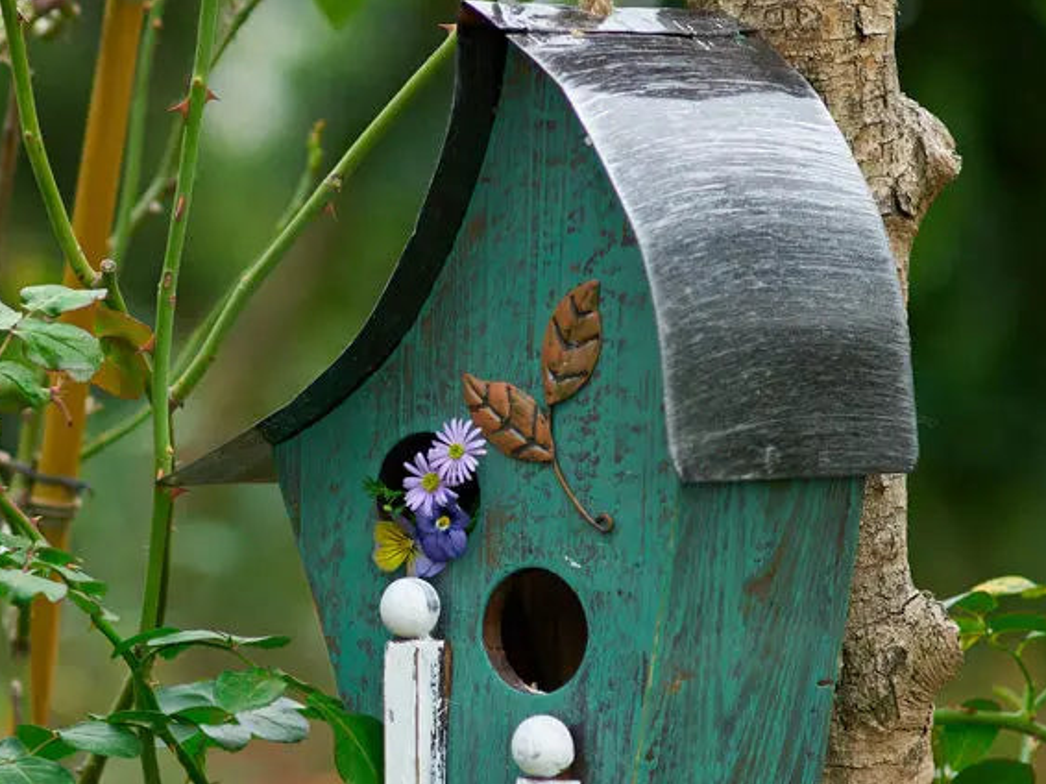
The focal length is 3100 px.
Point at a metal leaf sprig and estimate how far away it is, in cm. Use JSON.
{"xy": [557, 383], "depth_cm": 81.9}
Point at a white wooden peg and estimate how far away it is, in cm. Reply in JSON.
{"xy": [414, 733], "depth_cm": 83.2}
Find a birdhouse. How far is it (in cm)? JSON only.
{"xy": [605, 492], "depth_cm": 80.8}
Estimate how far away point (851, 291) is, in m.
0.808
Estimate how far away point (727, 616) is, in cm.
80.8
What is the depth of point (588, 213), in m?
0.821
